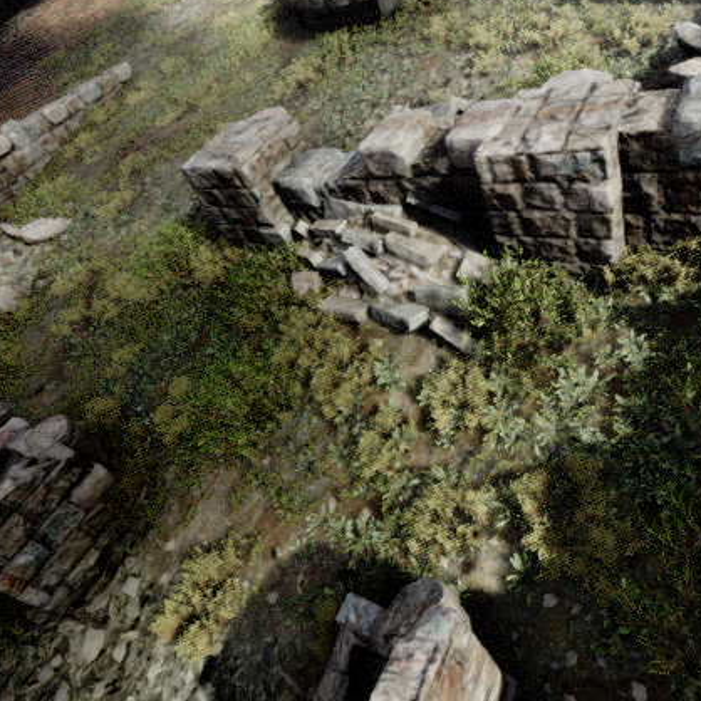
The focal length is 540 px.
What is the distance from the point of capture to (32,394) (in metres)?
9.20

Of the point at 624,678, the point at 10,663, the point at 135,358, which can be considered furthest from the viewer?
the point at 135,358

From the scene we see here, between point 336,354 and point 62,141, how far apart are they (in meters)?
13.0

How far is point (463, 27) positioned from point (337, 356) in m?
7.11

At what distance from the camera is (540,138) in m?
4.72

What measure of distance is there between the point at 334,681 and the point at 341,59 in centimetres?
1074

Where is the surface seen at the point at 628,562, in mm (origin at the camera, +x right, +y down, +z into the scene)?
(2171, 1630, 4103)

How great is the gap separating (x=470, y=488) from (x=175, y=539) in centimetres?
330

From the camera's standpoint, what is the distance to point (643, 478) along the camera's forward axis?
425 cm

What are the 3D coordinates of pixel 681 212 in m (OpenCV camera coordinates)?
(3.18, -1.33, 4.67)

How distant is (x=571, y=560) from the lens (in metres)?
4.11

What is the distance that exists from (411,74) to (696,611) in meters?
9.10

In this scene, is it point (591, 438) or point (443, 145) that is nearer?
point (591, 438)

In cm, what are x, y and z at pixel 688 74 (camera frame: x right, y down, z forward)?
(379, -309, 532)

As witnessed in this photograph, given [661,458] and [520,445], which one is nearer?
[661,458]

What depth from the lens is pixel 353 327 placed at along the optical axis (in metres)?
6.74

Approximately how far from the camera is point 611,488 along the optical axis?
14.3 feet

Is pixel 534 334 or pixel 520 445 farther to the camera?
pixel 534 334

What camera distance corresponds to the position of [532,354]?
17.6 feet

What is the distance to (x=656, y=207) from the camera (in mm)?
4768

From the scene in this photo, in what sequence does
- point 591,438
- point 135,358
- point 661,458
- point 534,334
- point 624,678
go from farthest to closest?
1. point 135,358
2. point 534,334
3. point 591,438
4. point 661,458
5. point 624,678

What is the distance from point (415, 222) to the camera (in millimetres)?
6391

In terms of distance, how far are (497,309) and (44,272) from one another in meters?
9.72
